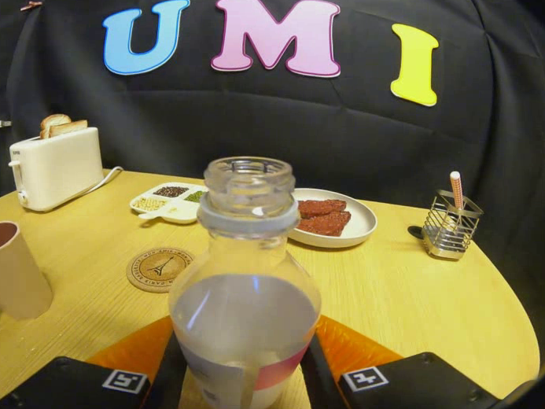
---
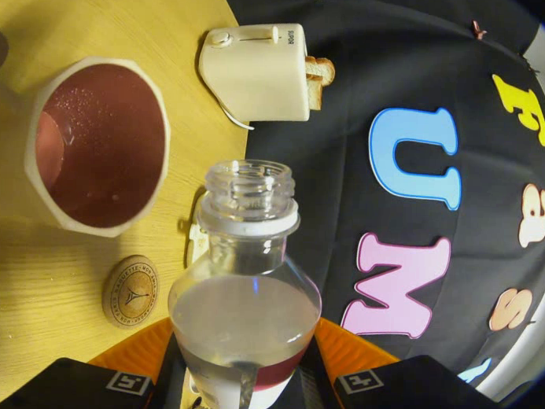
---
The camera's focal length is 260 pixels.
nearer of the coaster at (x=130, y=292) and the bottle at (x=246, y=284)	the bottle
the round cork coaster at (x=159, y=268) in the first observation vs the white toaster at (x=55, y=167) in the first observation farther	the white toaster
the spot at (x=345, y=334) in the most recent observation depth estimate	10 centimetres
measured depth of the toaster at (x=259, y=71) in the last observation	31 centimetres
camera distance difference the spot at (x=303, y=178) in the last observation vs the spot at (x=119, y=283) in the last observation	45 centimetres
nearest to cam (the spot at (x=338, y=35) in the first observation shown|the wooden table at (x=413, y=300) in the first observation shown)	the wooden table at (x=413, y=300) in the first observation shown
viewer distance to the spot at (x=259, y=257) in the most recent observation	8 centimetres
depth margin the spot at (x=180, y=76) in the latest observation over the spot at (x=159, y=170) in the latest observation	19 centimetres
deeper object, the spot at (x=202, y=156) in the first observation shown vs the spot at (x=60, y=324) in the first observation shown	the spot at (x=202, y=156) in the first observation shown
